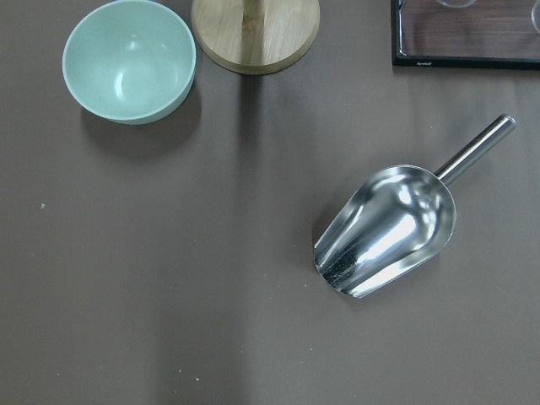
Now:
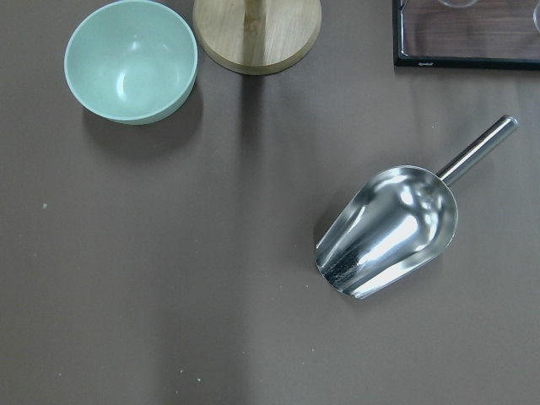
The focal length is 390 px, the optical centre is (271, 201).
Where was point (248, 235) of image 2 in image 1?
[246, 235]
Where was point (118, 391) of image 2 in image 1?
[117, 391]
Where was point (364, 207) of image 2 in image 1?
[362, 206]
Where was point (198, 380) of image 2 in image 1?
[197, 379]
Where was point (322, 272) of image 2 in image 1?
[321, 272]
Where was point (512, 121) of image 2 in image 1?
[510, 120]
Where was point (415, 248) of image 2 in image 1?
[413, 247]
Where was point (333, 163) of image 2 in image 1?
[332, 162]
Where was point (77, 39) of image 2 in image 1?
[75, 38]
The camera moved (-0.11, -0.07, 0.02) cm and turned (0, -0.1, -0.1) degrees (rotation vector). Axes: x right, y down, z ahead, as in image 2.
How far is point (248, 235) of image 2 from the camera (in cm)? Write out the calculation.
Same point in image 1: (246, 235)
Lens distortion: small
With the camera's turn undone = (246, 235) rotated by (0, 0.1, 0.1) degrees = (247, 235)
Disparity in x = 247 - 248 = -1 px, too small to triangulate
Depth: about 41.9 cm
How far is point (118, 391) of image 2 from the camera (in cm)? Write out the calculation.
Same point in image 1: (117, 391)
Lens distortion: small
With the camera's turn undone = (117, 391) rotated by (0, 0.1, 0.1) degrees = (117, 391)
Disparity in x = 117 - 118 = -1 px, too small to triangulate
Depth: about 39.0 cm
